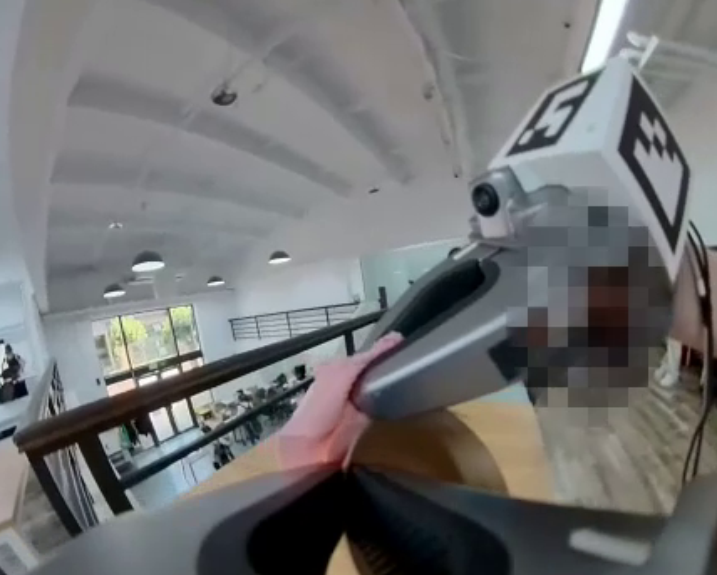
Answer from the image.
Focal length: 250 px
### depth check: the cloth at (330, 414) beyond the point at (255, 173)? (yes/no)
No

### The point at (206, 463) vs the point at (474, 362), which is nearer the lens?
The point at (474, 362)

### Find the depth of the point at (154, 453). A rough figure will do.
5.1 meters

